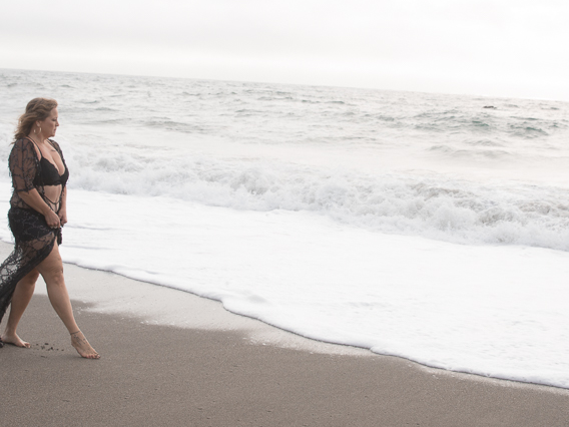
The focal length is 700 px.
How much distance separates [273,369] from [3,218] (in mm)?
6820

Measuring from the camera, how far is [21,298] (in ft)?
16.1

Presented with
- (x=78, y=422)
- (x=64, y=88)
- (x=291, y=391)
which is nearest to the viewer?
(x=78, y=422)

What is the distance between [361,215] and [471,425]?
778 centimetres

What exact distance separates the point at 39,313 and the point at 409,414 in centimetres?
328

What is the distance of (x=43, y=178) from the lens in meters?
4.59

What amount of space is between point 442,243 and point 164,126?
55.8 ft

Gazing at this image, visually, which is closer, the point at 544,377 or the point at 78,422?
the point at 78,422

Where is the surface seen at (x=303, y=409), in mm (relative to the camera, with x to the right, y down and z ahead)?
(108, 1133, 4134)

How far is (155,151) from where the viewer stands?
751 inches

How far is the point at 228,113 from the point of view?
3078cm

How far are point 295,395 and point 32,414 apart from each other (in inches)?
59.7

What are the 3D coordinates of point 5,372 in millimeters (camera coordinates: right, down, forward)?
(-1736, 980, 4405)

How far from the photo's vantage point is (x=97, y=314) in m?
5.94

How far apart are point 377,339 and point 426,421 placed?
1536 mm

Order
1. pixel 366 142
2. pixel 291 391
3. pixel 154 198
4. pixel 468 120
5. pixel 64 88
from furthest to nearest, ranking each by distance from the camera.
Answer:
pixel 64 88, pixel 468 120, pixel 366 142, pixel 154 198, pixel 291 391

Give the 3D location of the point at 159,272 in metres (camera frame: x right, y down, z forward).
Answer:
(-1.33, 0.62, 7.50)

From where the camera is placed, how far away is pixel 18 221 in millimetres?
4679

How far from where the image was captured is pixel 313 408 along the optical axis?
415cm

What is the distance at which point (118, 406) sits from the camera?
3.99m

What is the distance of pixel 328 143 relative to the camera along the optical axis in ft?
73.3

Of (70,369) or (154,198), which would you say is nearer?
(70,369)

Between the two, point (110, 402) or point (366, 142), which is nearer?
point (110, 402)
